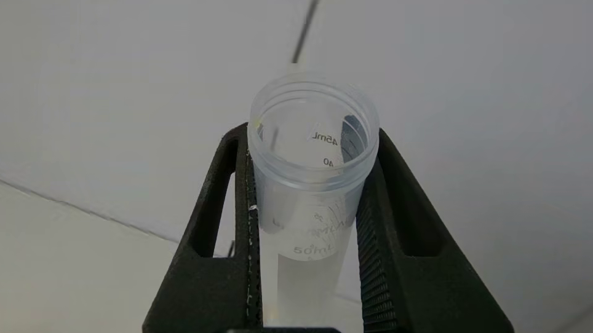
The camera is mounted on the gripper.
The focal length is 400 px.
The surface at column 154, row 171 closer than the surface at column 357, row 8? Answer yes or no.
No

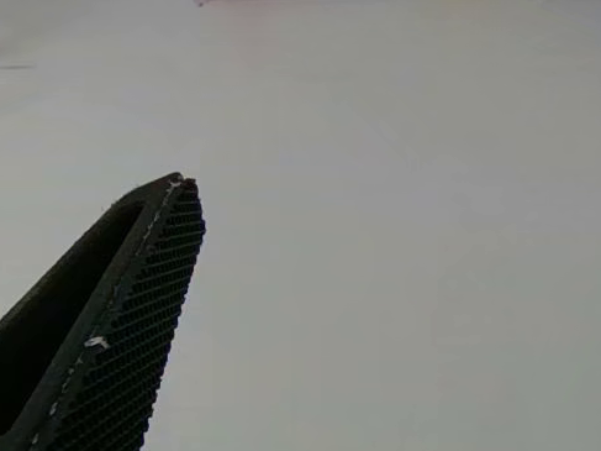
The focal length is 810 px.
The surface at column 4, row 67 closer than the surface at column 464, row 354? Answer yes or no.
No

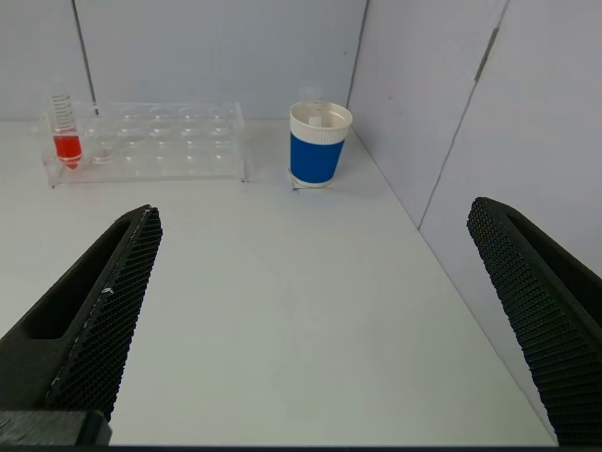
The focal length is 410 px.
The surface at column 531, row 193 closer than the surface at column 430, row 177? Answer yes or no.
Yes

